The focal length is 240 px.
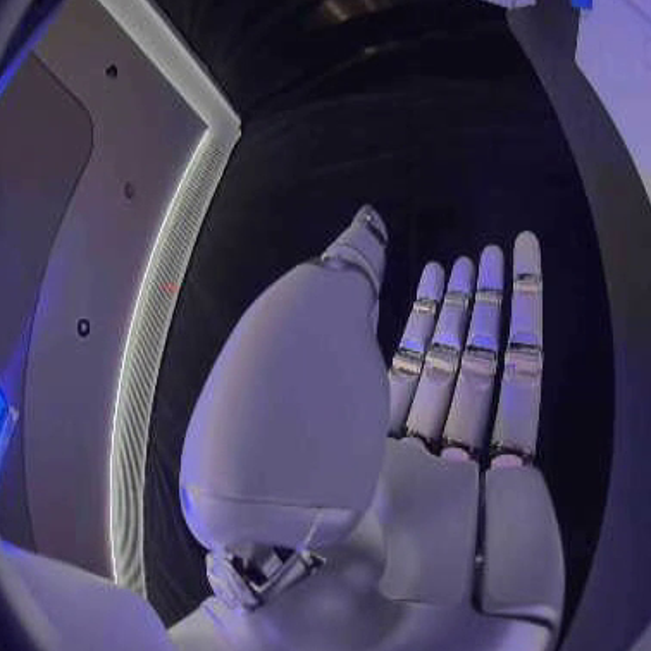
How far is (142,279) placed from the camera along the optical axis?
128.3 centimetres

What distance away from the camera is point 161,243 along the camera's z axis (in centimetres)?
132.9

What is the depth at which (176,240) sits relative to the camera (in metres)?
1.38

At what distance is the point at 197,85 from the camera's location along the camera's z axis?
1288 millimetres

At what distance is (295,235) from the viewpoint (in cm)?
86.7

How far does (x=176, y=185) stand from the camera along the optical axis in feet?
4.48

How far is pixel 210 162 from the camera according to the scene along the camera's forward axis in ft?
4.75

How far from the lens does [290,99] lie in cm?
118.3

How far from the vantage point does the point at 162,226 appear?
4.402 ft

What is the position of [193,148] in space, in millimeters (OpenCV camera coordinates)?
(-1006, -1005, 1397)
